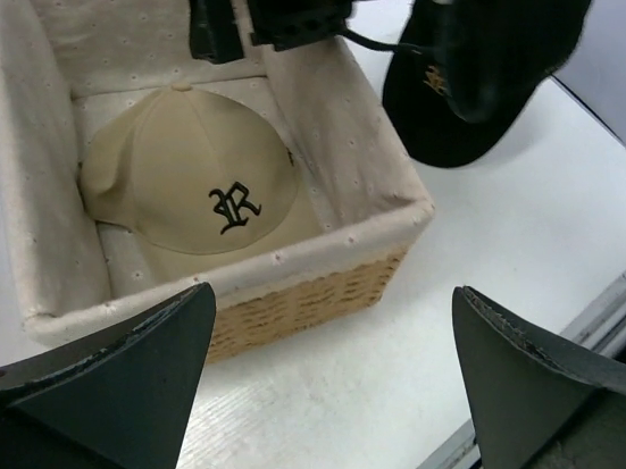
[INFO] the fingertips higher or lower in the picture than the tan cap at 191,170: Lower
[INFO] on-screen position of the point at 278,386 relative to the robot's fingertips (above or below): Below
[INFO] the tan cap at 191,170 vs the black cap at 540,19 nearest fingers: The tan cap
